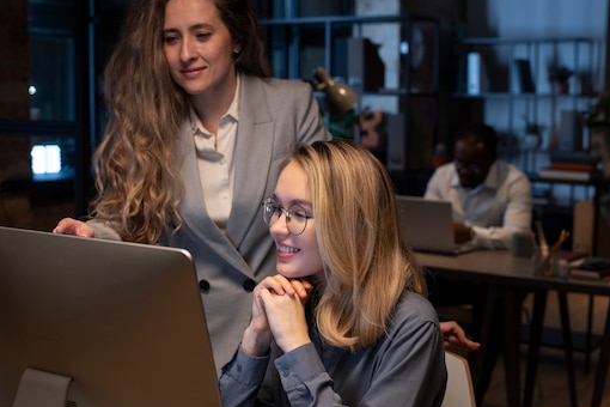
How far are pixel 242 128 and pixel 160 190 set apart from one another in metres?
0.23

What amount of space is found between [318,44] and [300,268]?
6.73m

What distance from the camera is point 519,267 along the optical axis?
12.9ft

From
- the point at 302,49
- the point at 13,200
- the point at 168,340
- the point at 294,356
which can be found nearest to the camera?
the point at 168,340

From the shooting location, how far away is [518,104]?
923 centimetres

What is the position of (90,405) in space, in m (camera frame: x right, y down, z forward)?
(-0.28, 0.27, 1.35)

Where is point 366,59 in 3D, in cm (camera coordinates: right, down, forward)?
(43, -101, 720)

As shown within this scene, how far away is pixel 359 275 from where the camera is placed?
165cm

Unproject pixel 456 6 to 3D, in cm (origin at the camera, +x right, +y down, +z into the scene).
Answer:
(136, -177, 930)

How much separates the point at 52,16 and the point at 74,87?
672 mm

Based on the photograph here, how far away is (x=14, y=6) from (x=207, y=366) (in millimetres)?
2807

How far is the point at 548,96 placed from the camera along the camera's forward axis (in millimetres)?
8869

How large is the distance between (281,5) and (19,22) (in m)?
4.47

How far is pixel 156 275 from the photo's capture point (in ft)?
3.94

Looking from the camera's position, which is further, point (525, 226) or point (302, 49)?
point (302, 49)

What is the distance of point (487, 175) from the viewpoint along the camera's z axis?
4822 mm

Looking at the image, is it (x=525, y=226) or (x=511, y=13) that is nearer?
(x=525, y=226)

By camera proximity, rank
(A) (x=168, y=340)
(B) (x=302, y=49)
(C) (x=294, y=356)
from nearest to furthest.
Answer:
1. (A) (x=168, y=340)
2. (C) (x=294, y=356)
3. (B) (x=302, y=49)

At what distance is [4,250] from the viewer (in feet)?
4.35

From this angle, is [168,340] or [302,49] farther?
[302,49]

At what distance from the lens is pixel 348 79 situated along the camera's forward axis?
24.6 ft

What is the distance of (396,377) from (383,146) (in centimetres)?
626

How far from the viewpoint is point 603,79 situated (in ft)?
28.8
